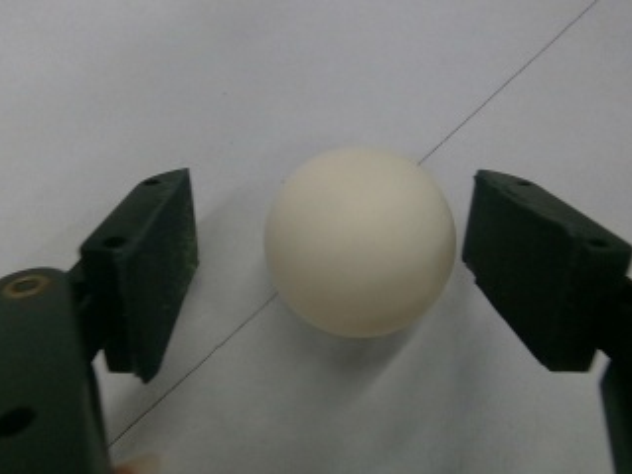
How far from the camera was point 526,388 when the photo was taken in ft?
0.353

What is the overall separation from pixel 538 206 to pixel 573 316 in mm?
20

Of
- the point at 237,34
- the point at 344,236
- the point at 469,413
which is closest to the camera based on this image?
the point at 344,236

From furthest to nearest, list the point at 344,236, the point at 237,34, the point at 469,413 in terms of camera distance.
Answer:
the point at 237,34 > the point at 469,413 > the point at 344,236

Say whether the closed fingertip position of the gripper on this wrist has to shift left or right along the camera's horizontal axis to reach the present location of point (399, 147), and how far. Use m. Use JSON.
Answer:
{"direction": "right", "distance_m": 0.022}

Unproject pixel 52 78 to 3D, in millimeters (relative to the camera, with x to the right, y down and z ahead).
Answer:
(-73, -44, 116)

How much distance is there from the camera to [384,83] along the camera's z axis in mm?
129

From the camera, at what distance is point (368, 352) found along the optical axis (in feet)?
0.345

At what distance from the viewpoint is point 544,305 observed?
72mm

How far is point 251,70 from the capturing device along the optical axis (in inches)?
4.90

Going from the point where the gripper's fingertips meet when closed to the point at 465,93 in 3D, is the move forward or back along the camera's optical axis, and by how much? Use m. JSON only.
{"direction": "forward", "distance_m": 0.024}

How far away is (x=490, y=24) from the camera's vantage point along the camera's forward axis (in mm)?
141

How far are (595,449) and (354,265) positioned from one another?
82mm

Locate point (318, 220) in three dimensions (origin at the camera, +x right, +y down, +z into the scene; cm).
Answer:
(0.0, -0.3, 7.7)

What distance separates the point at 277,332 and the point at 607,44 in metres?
0.144

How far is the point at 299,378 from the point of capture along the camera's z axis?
0.101 meters

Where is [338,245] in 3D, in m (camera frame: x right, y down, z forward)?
(0.004, 0.002, 0.076)

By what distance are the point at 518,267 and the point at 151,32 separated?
11.7 cm

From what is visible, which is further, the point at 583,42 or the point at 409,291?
the point at 583,42

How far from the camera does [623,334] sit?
0.211 ft

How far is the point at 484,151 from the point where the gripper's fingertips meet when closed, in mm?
55

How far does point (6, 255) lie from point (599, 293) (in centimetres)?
12.2

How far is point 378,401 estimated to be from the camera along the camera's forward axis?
10.2cm

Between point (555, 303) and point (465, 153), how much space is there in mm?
66

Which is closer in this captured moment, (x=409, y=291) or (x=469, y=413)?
(x=409, y=291)

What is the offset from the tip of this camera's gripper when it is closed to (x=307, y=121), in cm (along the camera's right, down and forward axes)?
(-0.4, -2.8, 1.4)

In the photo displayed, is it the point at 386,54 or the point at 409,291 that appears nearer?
the point at 409,291
